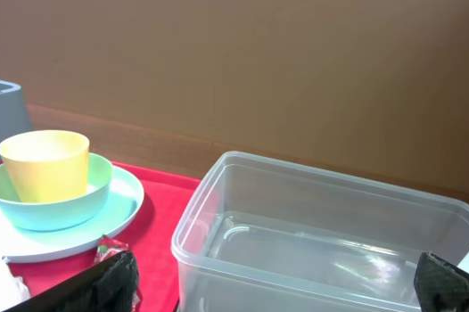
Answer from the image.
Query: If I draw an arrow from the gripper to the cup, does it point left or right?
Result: left
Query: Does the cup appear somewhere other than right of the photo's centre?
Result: yes
